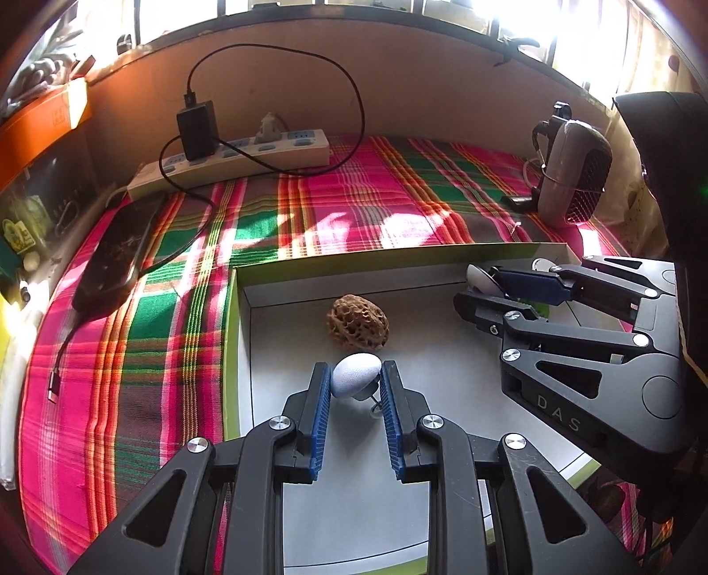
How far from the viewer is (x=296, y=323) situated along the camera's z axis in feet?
0.497

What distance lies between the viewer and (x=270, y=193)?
0.782 ft

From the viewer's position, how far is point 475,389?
5.24 inches

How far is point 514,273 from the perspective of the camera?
0.463ft

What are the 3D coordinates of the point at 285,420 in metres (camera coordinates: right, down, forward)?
(-0.021, 0.037, 0.078)

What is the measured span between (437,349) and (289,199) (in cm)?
18.2

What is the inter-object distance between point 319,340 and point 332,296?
0.096 ft

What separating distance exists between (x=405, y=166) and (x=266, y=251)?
209 mm

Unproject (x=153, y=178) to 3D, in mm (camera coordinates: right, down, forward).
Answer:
(-234, -142, 231)

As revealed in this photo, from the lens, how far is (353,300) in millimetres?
128

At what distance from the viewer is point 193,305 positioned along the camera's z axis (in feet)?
0.513

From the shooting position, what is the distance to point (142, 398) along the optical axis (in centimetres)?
11.5

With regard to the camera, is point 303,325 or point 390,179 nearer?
point 303,325

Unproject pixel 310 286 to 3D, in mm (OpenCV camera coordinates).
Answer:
(-24, -8, 151)

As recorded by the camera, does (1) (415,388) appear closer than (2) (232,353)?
No

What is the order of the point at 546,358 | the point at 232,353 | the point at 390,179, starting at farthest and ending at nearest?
the point at 390,179, the point at 232,353, the point at 546,358

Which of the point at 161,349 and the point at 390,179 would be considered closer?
the point at 161,349

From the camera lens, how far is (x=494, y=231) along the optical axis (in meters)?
0.225

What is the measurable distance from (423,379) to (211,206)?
9.48 inches

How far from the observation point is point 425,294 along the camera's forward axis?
0.169 m

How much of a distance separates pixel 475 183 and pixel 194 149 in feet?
1.121

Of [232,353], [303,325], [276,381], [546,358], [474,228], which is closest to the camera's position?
[546,358]
